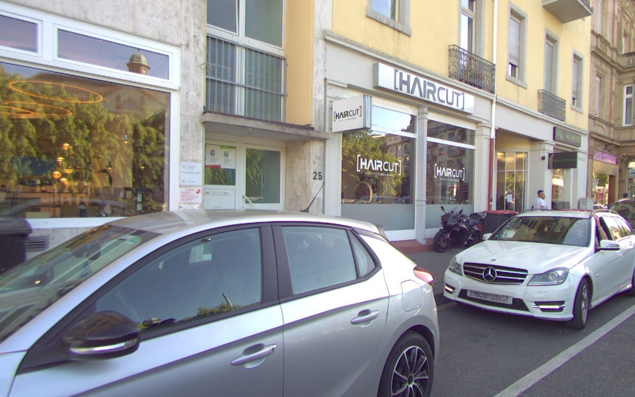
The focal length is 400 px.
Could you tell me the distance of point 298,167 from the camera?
8.03m

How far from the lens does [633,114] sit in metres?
21.8

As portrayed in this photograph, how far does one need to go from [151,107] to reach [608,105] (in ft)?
70.3

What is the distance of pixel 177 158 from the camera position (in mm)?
6150

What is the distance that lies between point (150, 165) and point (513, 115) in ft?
37.0

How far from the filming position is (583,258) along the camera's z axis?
4.82 m

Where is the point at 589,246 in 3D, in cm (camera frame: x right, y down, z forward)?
(367, 62, 519)

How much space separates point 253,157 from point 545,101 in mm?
11331

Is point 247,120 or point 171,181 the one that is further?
point 247,120

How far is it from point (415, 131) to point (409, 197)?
1.65 metres

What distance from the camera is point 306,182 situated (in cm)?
783

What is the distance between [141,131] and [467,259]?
255 inches

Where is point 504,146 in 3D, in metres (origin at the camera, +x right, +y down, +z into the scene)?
(7.31, -1.96, 15.18)

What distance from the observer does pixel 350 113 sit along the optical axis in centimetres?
759

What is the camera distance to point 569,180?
686 inches

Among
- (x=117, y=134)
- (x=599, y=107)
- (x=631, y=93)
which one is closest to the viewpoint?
(x=117, y=134)

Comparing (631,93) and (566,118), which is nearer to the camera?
(566,118)

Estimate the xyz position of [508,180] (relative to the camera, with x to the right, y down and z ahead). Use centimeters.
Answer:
(848, -79, 1723)

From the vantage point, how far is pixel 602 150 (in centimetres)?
1867

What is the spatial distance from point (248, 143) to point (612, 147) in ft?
66.7

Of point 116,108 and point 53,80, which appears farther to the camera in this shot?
point 116,108

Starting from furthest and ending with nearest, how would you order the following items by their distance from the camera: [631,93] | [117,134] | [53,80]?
[631,93] > [117,134] > [53,80]

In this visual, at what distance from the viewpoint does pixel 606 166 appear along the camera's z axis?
19.1 meters
